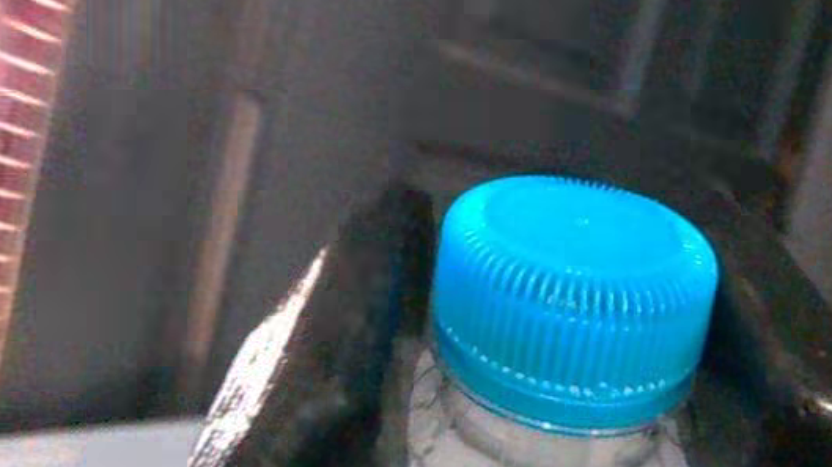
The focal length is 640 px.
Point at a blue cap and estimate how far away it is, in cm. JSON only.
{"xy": [574, 286], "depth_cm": 6.1}
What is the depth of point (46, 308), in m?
0.405
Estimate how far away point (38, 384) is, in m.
0.413
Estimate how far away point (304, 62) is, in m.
0.448
